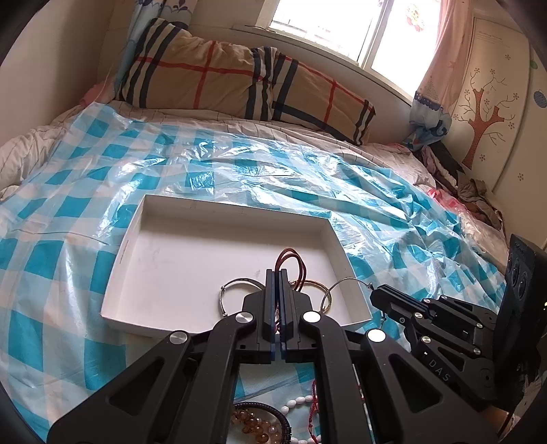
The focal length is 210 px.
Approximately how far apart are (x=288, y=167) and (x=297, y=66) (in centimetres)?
59.8

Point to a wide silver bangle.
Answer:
(345, 279)

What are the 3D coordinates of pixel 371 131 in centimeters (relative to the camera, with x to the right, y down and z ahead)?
(59.4, -54.2, 107.3)

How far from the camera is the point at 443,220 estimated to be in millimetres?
517

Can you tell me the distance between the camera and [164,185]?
1.149 ft

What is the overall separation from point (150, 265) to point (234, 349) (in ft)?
0.67

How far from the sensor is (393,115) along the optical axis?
3.475 ft

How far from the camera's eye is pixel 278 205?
1.261 ft

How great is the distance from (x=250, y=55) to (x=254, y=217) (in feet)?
2.53

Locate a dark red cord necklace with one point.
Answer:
(302, 270)

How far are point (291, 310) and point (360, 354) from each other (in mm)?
35

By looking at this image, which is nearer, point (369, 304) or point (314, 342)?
point (314, 342)

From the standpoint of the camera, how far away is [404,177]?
82.8cm

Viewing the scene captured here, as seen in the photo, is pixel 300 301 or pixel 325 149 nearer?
pixel 300 301

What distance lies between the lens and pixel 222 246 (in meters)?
0.28

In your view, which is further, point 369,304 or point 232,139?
point 232,139

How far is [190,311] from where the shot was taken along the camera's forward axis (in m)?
0.20

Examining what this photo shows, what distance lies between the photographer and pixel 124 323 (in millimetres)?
133

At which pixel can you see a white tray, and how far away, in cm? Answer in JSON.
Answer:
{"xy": [191, 266], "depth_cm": 24.1}

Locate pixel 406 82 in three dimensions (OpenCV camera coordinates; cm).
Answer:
(95.6, -99.5, 101.6)

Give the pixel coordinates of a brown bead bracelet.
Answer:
(253, 424)
